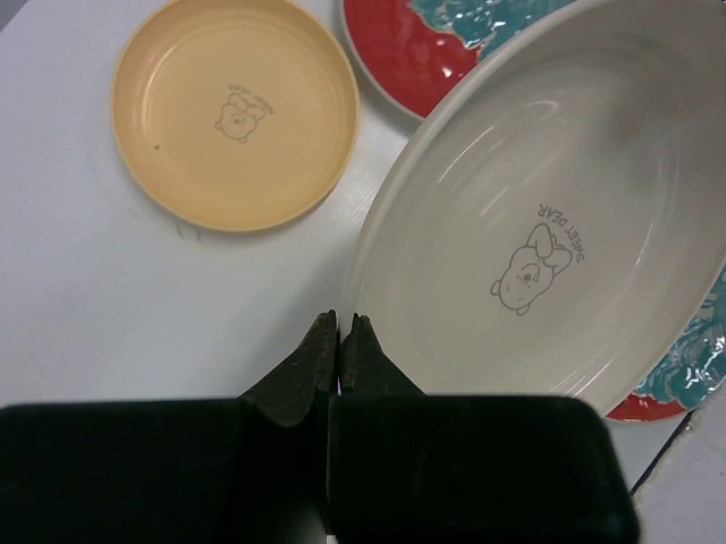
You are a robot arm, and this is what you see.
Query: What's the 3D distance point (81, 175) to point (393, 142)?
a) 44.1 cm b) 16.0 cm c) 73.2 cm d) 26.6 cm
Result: d
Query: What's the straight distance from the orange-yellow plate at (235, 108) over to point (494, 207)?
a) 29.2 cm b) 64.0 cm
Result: a
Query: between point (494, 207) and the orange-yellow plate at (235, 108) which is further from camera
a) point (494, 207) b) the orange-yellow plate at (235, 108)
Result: b
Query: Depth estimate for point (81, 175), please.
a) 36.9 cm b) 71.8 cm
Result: a
